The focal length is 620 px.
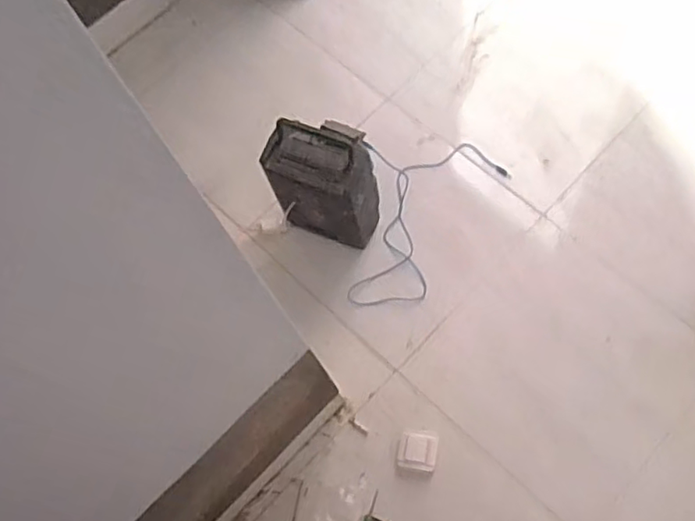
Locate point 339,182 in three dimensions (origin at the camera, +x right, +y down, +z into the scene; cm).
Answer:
(-1.2, -15.3, 124.8)

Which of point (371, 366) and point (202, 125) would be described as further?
point (202, 125)

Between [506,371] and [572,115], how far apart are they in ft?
2.20

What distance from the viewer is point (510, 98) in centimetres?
154.2

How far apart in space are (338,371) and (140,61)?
3.260 ft

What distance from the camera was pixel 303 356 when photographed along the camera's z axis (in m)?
0.93

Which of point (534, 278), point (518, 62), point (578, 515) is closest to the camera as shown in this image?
point (578, 515)

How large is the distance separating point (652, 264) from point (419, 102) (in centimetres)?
67.2

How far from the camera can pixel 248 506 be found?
1231 mm

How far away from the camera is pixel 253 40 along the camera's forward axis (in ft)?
5.40

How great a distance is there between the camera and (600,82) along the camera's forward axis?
61.00 inches

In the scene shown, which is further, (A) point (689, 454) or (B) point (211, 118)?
(B) point (211, 118)

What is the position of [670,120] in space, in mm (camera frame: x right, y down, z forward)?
(786, -339, 1481)

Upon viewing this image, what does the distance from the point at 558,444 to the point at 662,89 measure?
920mm

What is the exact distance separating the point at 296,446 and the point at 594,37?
124.6 centimetres

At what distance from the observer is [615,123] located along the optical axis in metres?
1.49

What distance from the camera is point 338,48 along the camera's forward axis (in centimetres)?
163.5

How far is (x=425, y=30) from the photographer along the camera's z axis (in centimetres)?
165.7

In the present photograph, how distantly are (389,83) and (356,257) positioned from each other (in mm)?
484

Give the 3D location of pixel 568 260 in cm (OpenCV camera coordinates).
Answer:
(49.4, 0.2, 135.9)

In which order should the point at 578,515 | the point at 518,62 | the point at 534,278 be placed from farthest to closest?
1. the point at 518,62
2. the point at 534,278
3. the point at 578,515

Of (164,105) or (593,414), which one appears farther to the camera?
(164,105)

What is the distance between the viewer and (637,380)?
1.25 metres
